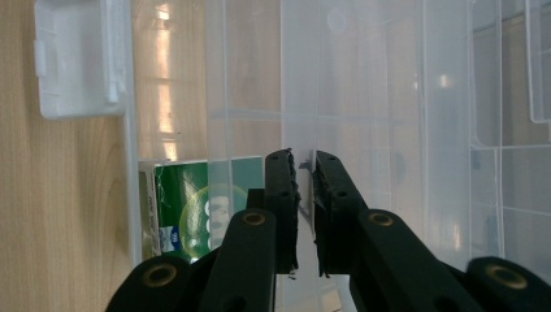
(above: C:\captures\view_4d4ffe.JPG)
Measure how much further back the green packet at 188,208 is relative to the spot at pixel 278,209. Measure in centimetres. 9.3 cm
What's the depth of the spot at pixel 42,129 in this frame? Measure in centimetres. 19.8 cm
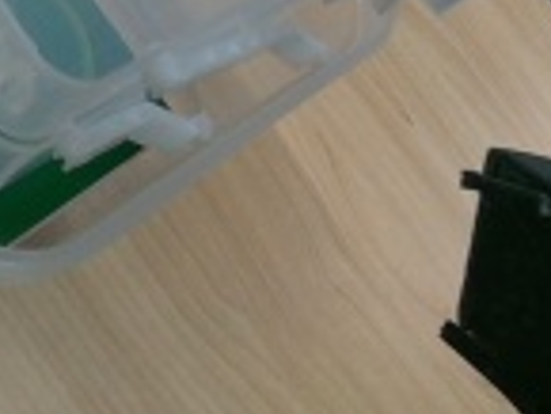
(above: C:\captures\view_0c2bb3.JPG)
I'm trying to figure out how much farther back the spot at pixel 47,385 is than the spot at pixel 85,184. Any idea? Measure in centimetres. 6.3 cm
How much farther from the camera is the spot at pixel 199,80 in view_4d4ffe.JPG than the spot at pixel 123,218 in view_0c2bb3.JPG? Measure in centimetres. 7.3 cm
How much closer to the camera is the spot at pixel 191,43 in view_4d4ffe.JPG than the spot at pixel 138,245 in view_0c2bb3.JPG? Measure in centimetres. 4.5 cm
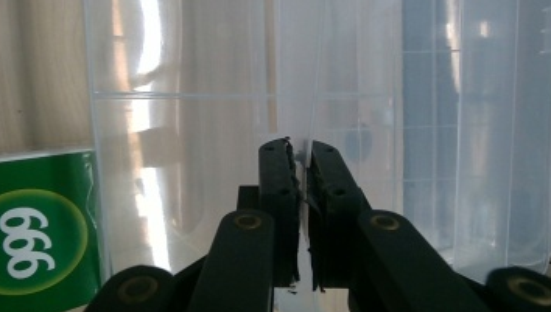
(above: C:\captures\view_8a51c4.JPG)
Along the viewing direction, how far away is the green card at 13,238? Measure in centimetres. 16.2 cm
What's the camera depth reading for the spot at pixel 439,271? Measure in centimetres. 6.3 cm
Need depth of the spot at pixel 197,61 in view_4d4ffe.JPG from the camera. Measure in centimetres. 26.3 cm
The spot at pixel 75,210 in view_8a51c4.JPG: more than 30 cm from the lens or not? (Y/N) N
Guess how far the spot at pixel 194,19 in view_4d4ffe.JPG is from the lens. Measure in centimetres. 26.3 cm
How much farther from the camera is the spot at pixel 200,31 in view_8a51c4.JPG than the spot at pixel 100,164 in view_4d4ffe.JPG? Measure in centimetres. 5.8 cm
